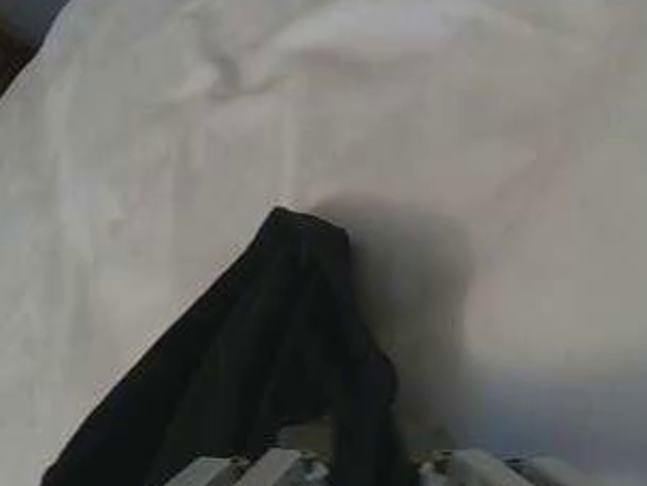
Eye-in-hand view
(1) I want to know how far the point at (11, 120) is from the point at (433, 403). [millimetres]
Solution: 975 mm
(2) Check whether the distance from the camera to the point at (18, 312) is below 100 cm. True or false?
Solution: true
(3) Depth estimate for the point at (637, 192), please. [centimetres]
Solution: 24.1 cm
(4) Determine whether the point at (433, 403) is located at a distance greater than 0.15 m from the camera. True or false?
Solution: true
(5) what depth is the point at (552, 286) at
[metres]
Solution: 0.251 m
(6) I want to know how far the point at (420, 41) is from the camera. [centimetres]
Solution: 38.4 cm
